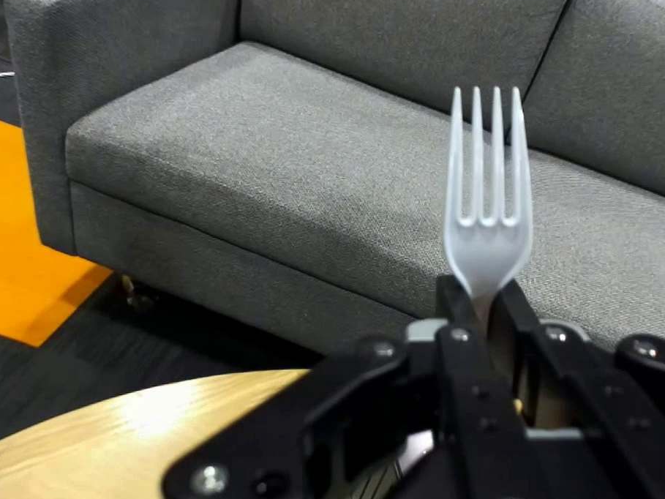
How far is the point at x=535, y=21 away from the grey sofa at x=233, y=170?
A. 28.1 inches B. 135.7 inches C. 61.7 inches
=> A
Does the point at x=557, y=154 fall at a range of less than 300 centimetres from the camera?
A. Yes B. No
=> A
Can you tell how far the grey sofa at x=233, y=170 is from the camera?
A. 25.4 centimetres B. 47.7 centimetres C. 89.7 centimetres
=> C
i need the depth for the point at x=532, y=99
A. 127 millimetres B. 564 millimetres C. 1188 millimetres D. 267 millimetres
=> C
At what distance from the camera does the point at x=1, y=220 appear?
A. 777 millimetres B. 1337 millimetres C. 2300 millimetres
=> B
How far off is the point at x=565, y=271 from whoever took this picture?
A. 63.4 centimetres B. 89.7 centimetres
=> B
